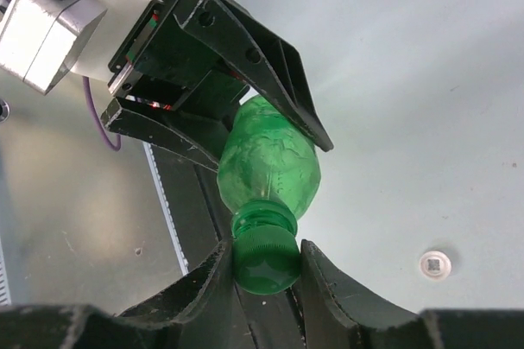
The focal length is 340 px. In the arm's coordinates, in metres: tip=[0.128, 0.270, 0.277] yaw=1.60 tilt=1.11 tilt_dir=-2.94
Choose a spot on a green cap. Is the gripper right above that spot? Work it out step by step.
Green cap: at (268, 263)
Spot straight below the gripper: (267, 247)
Offset right in the picture ~ 0.005 m
Offset up in the picture ~ -0.007 m
Picture right, in the arm's axes = (cos(yaw), sin(yaw)) = (cos(1.60), sin(1.60)) = (-0.029, 1.000)
Picture up, in the arm's axes = (-sin(yaw), cos(yaw)) = (-1.000, -0.029)
Move = offset right * picture right + offset up * picture up = 0.005 * (-0.029, 1.000) + (-0.007) * (-1.000, -0.029) = (0.007, 0.005) m
New position = tip + move = (0.128, 0.270) + (0.007, 0.005) = (0.135, 0.275) m
Distance to move = sqrt(0.007**2 + 0.005**2) = 0.009 m
Lined up (within 0.02 m)? 0.009 < 0.02, so yes
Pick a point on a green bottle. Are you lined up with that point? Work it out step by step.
Green bottle: at (269, 170)
Spot straight below the gripper: (267, 247)
Offset right in the picture ~ -0.008 m
Offset up in the picture ~ 0.043 m
Picture right, in the arm's axes = (cos(yaw), sin(yaw)) = (cos(1.60), sin(1.60)) = (-0.029, 1.000)
Picture up, in the arm's axes = (-sin(yaw), cos(yaw)) = (-1.000, -0.029)
Move = offset right * picture right + offset up * picture up = -0.008 * (-0.029, 1.000) + 0.043 * (-1.000, -0.029) = (-0.043, -0.009) m
New position = tip + move = (0.128, 0.270) + (-0.043, -0.009) = (0.085, 0.261) m
Distance to move = sqrt((-0.043)**2 + (-0.009)**2) = 0.044 m
Lined up (within 0.02 m)? 0.044 >= 0.02, so no
